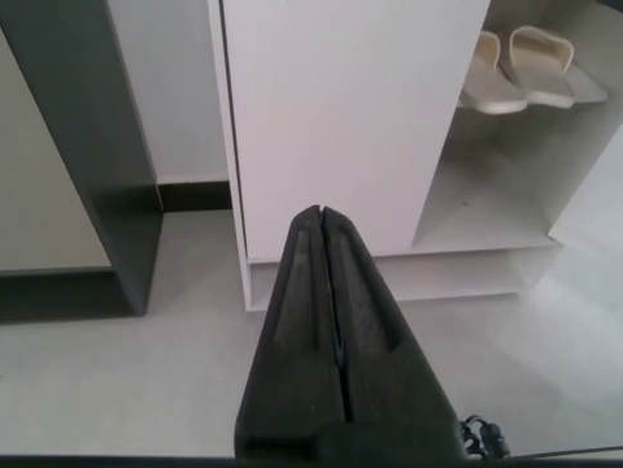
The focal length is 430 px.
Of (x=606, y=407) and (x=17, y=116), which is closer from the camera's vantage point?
(x=17, y=116)

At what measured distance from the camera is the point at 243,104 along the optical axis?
0.389 m

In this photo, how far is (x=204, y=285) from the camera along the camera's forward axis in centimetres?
65.2

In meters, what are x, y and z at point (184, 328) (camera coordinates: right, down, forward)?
(-0.184, 0.136, 0.602)

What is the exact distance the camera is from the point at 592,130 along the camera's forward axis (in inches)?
19.88

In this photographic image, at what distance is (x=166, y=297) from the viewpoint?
635 mm

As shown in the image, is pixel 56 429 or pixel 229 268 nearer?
pixel 56 429

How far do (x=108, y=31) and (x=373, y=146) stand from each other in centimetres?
37.0

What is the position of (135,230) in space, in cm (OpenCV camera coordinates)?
(-25.2, -0.5, 59.2)

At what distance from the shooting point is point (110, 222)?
0.505m

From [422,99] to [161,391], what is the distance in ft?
1.540

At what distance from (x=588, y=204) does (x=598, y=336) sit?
0.227m

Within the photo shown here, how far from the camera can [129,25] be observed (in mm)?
544

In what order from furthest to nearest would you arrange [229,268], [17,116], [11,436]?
[229,268], [11,436], [17,116]

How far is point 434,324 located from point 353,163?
31.1 cm

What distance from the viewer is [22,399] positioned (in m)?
0.520

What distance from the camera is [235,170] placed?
443 millimetres

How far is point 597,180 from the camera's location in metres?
0.512

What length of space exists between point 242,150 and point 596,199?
0.429 meters

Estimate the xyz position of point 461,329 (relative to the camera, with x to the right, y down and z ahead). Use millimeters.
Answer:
(220, 141, 634)

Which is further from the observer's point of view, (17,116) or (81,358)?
(81,358)

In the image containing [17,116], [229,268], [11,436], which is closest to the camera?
[17,116]

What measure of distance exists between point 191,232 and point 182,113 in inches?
7.84
